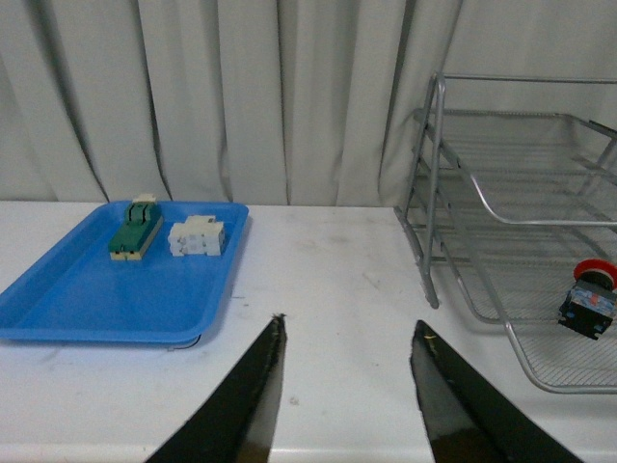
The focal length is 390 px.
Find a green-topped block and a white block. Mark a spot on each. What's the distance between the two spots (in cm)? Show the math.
Green-topped block: pixel (135, 230), depth ≈ 59.1 cm
White block: pixel (197, 237), depth ≈ 57.1 cm
Offset in the image plane ≈ 10.2 cm
Depth offset = 59.1 - 57.1 = 2.0 cm
Total distance = sqrt(offset in the image plane^2 + depth offset^2) = sqrt(10.2^2 + 2.0^2) = 10.4 cm
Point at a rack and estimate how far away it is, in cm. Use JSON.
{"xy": [436, 184], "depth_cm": 49.2}
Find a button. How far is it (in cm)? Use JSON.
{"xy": [590, 302], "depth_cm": 33.7}
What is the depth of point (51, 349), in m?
0.425
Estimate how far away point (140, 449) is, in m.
0.334
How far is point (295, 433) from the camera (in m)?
0.348
